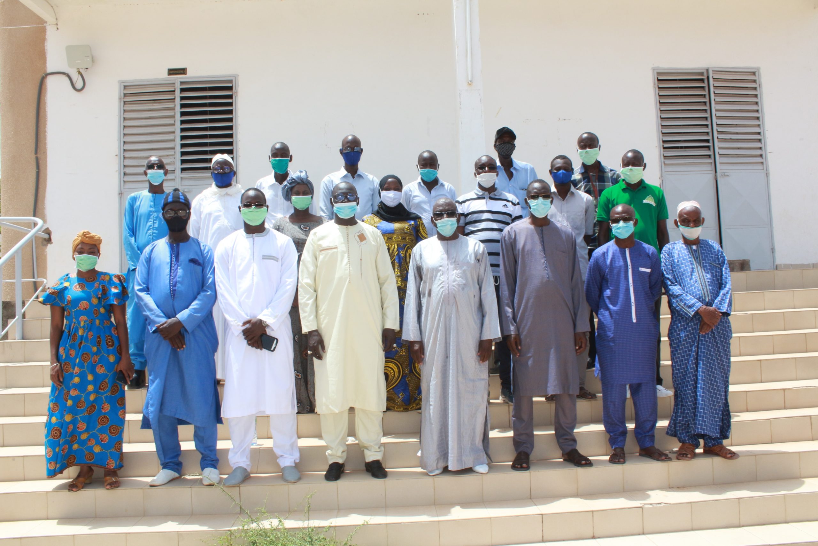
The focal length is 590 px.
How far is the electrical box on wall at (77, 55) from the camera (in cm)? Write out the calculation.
Opposite edges: (66, 56), (92, 56)
Physical size ≈ 31.6 cm
Size in pixels = 92 − 66 = 26 px
Depth = focal length × physical size / size in pixels = 590 × 31.6 / 26 = 717.1 cm
